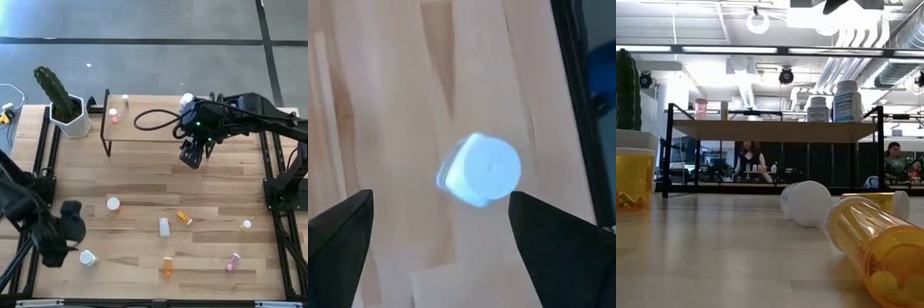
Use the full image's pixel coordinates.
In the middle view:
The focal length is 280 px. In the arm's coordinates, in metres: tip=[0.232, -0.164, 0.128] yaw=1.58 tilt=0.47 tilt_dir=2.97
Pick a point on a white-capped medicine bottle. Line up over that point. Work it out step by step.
White-capped medicine bottle: at (482, 169)
Spot straight below the gripper: (419, 194)
Gap right in the image ≈ 0.032 m
Gap up in the image ≈ 0.018 m
Image right, in the arm's axes = (cos(yaw), sin(yaw)) = (cos(1.58), sin(1.58)) = (-0.009, 1.000)
Image up, in the arm's axes = (-sin(yaw), cos(yaw)) = (-1.000, -0.009)
Move = gap right × image right + gap up × image up = 0.032 × (-0.009, 1.000) + 0.018 × (-1.000, -0.009) = (-0.018, 0.032) m
Goal = tip + move = (0.232, -0.164) + (-0.018, 0.032) = (0.214, -0.132) m
Distance to move = √((-0.018)² + 0.032²) = 0.037 m
Already lined up (within 0.02 m)? 0.037 ≥ 0.02, so no
